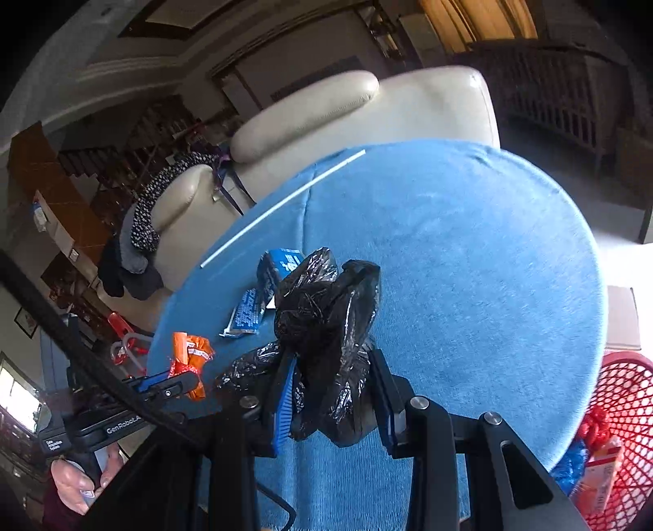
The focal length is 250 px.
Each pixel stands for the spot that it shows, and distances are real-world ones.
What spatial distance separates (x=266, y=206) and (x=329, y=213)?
30.0cm

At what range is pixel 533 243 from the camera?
0.217 m

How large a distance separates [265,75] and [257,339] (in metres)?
4.926

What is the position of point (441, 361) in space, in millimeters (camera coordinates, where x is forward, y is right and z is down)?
(198, 97, 65)

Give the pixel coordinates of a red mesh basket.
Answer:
(624, 408)

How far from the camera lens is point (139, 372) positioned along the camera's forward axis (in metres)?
1.546

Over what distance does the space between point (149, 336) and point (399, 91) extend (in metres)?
2.329

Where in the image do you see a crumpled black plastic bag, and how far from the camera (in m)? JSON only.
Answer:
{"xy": [326, 319], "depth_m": 0.110}

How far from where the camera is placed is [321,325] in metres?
0.111

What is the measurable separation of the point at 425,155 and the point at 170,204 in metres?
0.925

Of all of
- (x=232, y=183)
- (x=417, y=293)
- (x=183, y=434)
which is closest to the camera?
(x=183, y=434)

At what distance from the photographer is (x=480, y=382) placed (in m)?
0.168

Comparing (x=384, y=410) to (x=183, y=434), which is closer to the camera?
(x=183, y=434)

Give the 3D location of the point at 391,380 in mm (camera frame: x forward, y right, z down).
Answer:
(89, 23, 35)

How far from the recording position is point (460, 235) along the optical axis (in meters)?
0.281

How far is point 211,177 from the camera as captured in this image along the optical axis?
2.708ft

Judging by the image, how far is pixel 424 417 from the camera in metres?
0.067

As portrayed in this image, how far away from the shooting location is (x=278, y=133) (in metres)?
0.650
